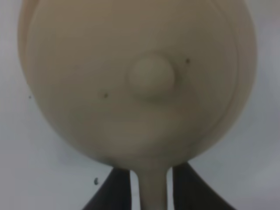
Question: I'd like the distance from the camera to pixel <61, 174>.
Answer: 6.4 in.

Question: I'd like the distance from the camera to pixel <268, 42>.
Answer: 6.1 in.

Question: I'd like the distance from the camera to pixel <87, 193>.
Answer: 6.6 in.

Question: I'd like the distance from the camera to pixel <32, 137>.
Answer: 6.1 in.

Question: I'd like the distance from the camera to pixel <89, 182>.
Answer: 6.5 in.

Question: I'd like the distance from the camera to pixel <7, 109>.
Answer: 5.8 in.

